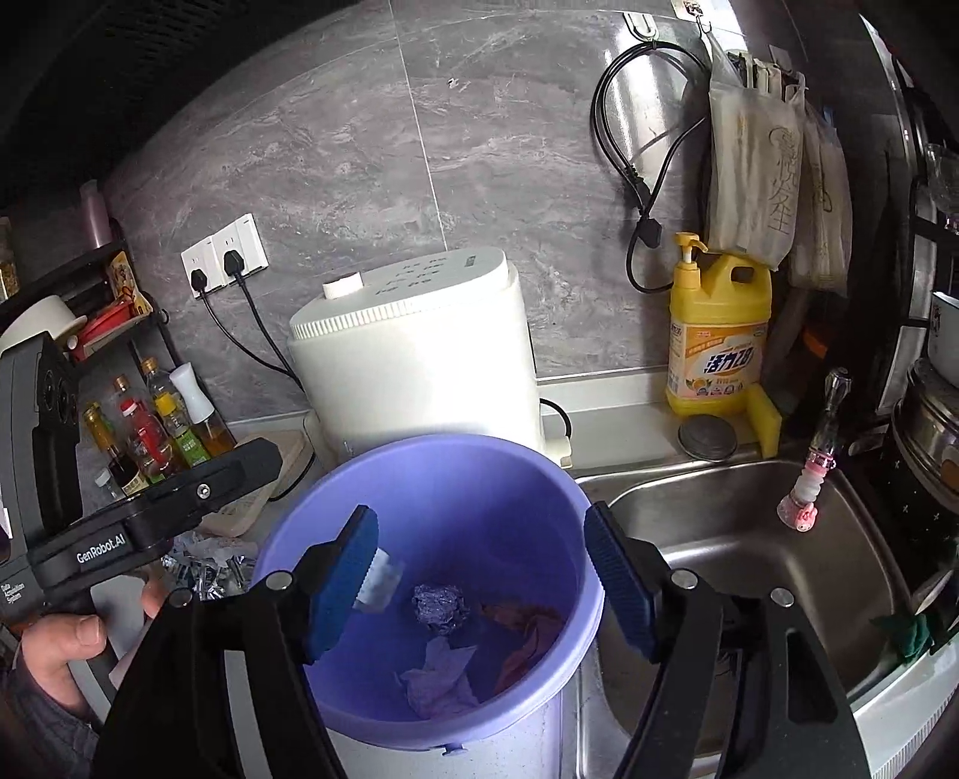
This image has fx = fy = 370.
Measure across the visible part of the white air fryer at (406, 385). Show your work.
Real size ≈ 18.5 cm
Opposite edges: (317, 413), (530, 348)
Apparent size = √((530 − 317)² + (413 − 348)²) = 223 px
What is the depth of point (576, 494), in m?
0.185
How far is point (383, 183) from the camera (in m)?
0.379
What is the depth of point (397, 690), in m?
0.223
